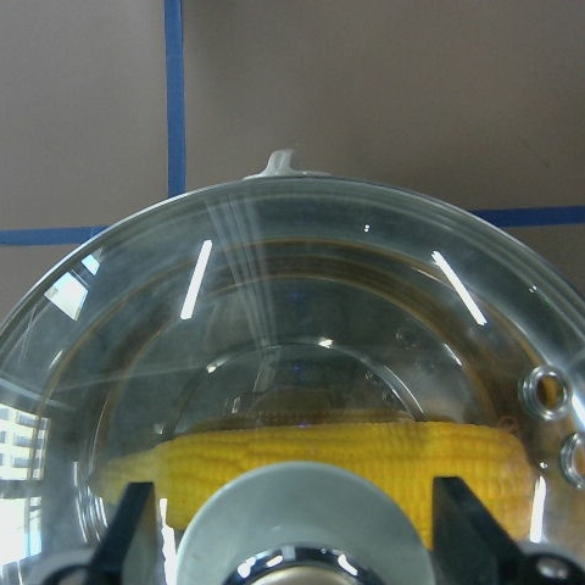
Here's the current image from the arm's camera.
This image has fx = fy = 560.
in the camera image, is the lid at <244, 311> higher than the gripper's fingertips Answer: Yes.
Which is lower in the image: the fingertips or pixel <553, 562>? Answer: Pixel <553, 562> is lower in the image.
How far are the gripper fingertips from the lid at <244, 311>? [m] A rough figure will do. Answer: The distance separating the lid at <244, 311> from the fingertips is 0.10 m.
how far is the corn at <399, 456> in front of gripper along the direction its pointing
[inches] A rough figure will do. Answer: The approach depth from the fingertips to the corn at <399, 456> is about 2 in.
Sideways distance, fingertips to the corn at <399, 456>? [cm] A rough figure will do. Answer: Lining my fingers up with the corn at <399, 456> takes a sideways move of 5 cm to the right.
